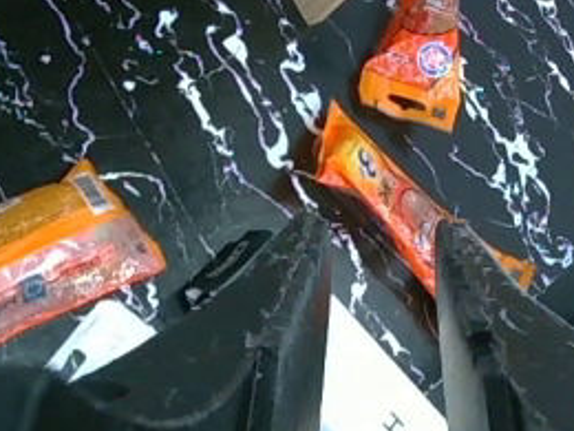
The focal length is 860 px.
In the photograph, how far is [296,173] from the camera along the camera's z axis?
1.836ft

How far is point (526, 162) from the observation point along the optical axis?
25.86 inches

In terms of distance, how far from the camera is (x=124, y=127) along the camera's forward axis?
516mm

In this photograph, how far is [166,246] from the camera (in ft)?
1.66

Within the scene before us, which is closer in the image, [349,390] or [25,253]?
[25,253]

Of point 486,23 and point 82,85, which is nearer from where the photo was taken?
point 82,85

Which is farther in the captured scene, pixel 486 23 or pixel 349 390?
pixel 486 23

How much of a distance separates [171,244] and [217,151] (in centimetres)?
6.7

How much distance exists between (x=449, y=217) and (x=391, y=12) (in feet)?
0.55

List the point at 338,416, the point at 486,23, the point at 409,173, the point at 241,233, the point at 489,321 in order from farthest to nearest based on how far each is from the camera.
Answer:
1. the point at 486,23
2. the point at 409,173
3. the point at 241,233
4. the point at 338,416
5. the point at 489,321

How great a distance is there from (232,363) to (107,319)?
403mm

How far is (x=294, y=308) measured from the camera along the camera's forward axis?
104 millimetres

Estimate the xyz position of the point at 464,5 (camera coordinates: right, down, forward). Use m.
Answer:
(0.144, -0.170, 0.678)

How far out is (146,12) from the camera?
0.54m

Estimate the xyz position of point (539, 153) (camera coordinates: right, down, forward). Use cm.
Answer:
(20.1, -4.9, 66.7)

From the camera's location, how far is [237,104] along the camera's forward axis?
0.55m

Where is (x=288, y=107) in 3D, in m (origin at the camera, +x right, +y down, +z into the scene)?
(0.001, -0.072, 0.572)

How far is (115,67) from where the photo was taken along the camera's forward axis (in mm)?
524

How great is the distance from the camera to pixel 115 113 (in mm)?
515

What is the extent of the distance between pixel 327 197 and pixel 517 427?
19.45 inches

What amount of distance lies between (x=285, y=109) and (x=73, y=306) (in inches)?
7.52

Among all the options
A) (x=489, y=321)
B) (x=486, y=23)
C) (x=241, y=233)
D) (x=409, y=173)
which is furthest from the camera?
(x=486, y=23)

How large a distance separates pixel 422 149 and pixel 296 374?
521 mm
